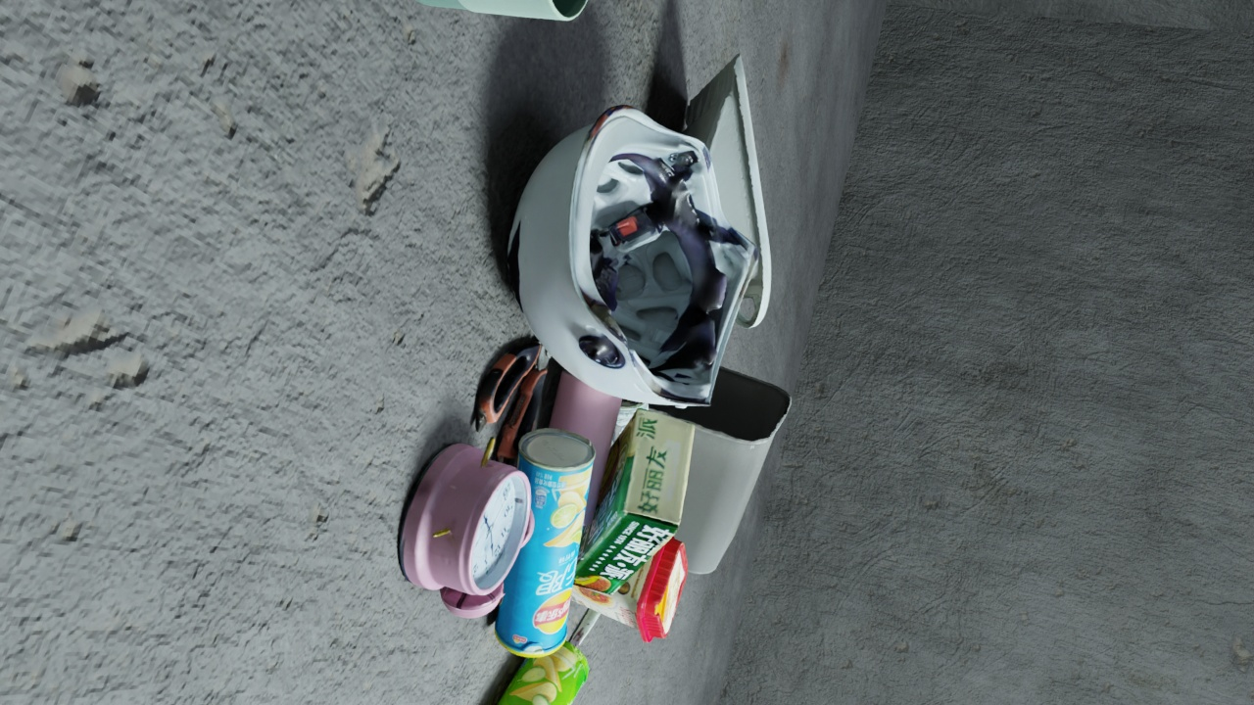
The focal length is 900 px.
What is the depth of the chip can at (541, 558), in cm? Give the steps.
Edge pixels: (560, 430), (527, 658)
True size across the line of sight ≈ 21.4 cm
Apparent size = sqrt((560 - 527)^2 + (658 - 430)^2) = 230 px
Distance = focal length * true size / apparent size = 900 * 21.4 / 230 = 83.7 cm
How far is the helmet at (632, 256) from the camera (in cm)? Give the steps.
Edge pixels: (678, 131), (590, 387)
True size across the line of sight ≈ 23.1 cm
Apparent size = sqrt((678 - 590)^2 + (387 - 131)^2) = 271 px
Distance = focal length * true size / apparent size = 900 * 23.1 / 271 = 76.7 cm
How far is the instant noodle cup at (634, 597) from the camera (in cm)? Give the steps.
Edge pixels: (572, 590), (683, 589)
True size across the line of sight ≈ 13.4 cm
Apparent size = sqrt((683 - 572)^2 + (590 - 589)^2) = 111 px
Distance = focal length * true size / apparent size = 900 * 13.4 / 111 = 108.6 cm
